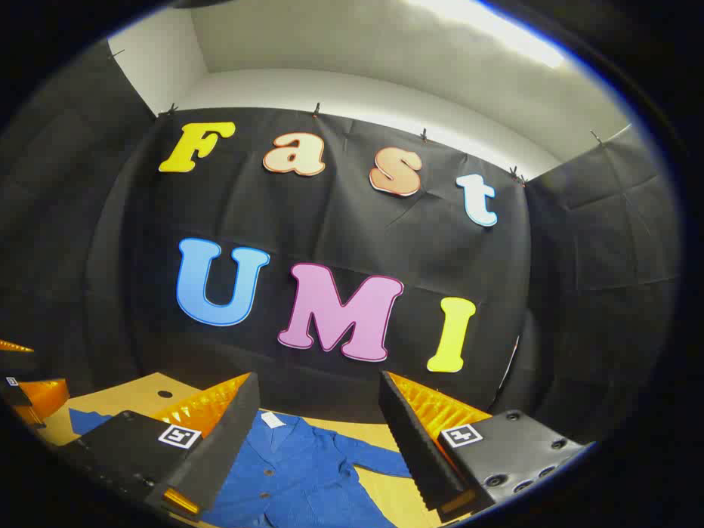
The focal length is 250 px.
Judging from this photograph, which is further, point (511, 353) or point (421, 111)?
point (421, 111)

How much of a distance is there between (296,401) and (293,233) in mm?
677

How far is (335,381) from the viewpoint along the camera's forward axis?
72.9 centimetres

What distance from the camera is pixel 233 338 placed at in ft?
2.307

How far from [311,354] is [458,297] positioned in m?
0.566

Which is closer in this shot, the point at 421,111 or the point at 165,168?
the point at 165,168

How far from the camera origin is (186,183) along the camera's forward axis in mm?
743

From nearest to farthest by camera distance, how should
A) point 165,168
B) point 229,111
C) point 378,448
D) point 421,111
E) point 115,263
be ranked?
point 378,448 → point 115,263 → point 165,168 → point 229,111 → point 421,111

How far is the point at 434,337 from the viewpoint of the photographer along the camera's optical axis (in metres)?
0.785

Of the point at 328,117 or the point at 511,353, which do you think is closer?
the point at 511,353

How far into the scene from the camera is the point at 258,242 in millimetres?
765

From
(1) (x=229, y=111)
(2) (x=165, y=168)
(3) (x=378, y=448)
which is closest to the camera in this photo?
(3) (x=378, y=448)

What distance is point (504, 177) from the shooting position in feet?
3.255

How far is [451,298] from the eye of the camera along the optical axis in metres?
0.817

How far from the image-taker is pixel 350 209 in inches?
32.72

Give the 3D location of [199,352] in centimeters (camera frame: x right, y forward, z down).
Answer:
(-53.0, 67.8, 36.0)

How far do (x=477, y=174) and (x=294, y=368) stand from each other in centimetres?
120.9

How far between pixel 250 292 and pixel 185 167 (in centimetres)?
67.2

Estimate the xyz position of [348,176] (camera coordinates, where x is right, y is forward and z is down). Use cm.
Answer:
(-0.3, 86.3, -37.7)

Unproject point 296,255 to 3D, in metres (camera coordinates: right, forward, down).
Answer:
(-0.182, 0.779, -0.032)

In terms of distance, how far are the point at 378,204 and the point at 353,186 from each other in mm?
122

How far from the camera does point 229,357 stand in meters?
0.693

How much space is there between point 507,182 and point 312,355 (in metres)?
1.268
